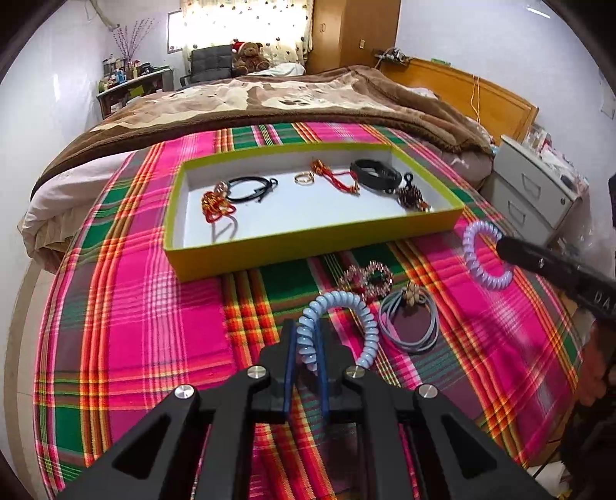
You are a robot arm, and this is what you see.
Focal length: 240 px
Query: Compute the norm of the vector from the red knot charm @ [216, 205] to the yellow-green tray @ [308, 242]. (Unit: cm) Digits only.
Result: 10
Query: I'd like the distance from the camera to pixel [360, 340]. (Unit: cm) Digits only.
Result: 14
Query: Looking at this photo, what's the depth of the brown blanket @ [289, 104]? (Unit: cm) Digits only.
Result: 78
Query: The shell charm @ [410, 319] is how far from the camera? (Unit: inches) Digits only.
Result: 6
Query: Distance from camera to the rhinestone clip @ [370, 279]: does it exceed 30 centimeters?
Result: nope
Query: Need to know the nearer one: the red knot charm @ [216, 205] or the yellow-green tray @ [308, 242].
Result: yellow-green tray
